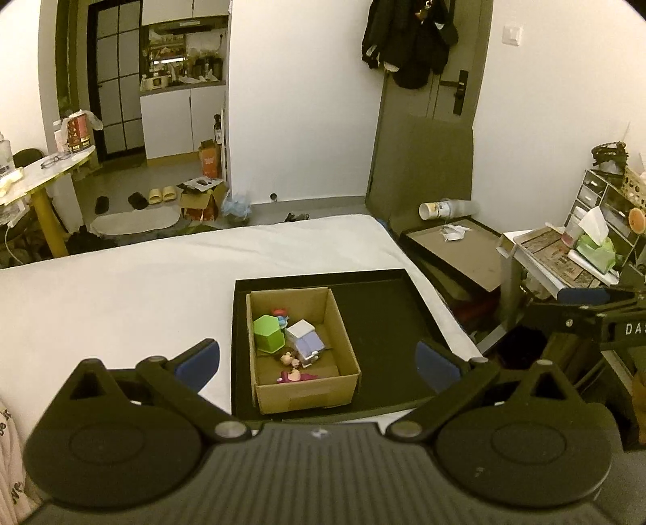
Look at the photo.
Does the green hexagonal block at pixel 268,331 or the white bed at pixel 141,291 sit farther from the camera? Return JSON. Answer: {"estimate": "white bed"}
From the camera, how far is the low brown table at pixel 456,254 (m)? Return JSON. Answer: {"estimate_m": 0.884}
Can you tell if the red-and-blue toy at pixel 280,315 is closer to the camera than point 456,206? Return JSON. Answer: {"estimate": true}
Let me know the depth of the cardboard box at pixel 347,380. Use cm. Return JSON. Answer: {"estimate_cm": 42.2}
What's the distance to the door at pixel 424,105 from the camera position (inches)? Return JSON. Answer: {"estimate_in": 49.3}
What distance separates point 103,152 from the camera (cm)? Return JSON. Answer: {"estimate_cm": 252.0}
